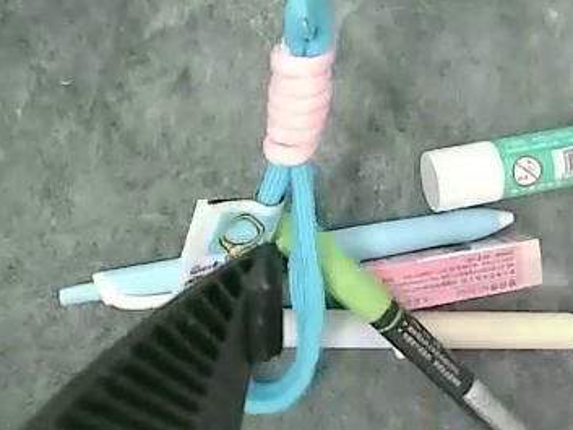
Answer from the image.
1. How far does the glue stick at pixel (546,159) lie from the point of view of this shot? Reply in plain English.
Its depth is about 0.230 m.
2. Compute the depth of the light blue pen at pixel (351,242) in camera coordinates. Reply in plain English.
The depth is 0.233 m.
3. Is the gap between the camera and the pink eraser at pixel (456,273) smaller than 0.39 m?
yes
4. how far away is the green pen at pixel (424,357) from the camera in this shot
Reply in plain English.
0.236 m from the camera.
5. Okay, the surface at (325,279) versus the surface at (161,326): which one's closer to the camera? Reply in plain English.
The surface at (161,326) is closer to the camera.
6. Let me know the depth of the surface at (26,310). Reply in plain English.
Roughly 0.236 m.
